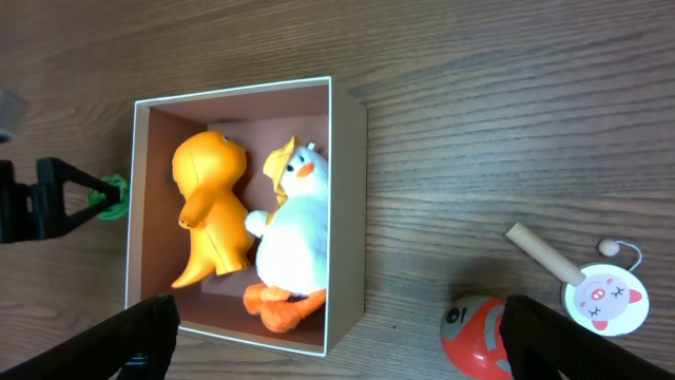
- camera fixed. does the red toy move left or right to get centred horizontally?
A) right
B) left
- B
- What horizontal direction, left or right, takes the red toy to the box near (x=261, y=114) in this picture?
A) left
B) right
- A
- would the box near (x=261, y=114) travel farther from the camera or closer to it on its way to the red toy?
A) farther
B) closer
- B
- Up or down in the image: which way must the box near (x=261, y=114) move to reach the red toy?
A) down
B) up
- A
